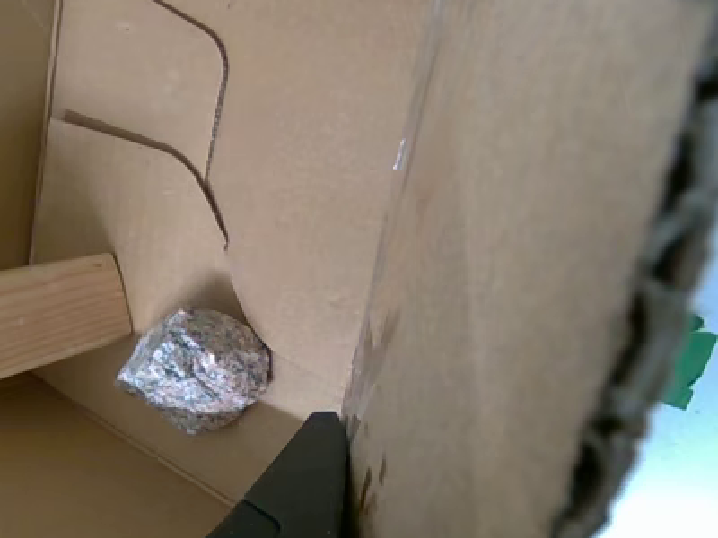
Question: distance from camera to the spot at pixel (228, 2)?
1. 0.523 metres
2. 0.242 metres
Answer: 2.

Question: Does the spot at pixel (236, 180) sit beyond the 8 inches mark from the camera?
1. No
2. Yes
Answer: 2.

